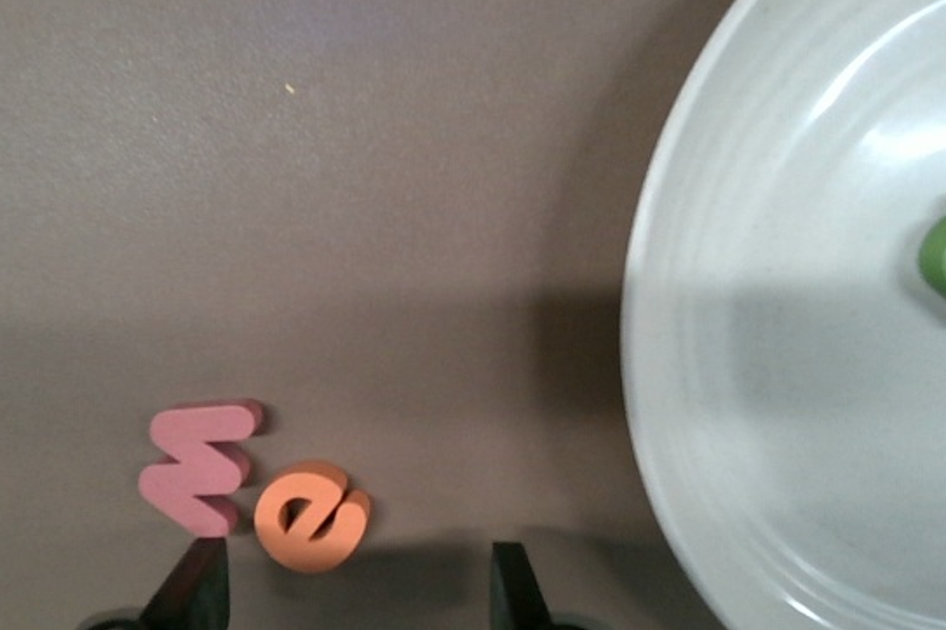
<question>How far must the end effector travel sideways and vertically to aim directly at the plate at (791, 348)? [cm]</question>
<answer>9.5 right; 5.7 up</answer>
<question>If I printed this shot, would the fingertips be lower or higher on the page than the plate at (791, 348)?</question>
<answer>lower</answer>
